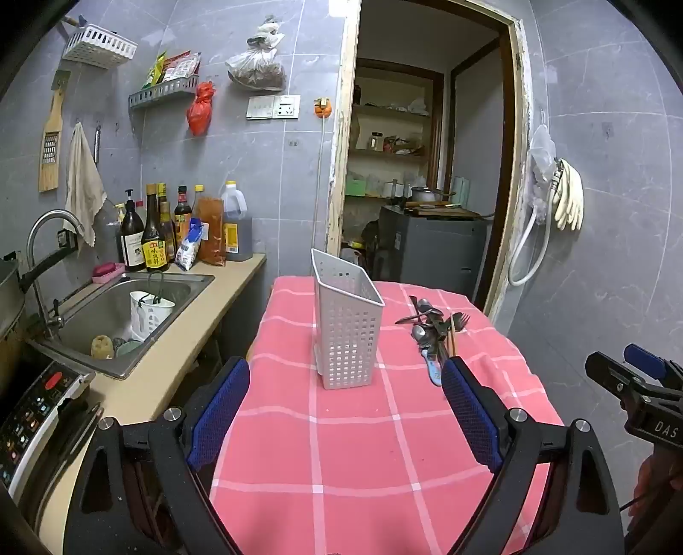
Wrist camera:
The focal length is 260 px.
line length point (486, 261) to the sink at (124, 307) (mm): 1364
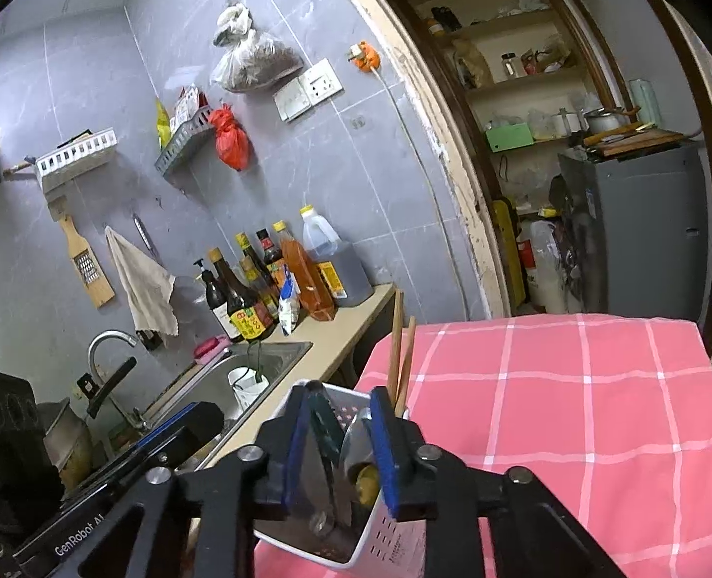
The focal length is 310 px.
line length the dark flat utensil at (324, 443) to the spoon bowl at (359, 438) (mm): 21
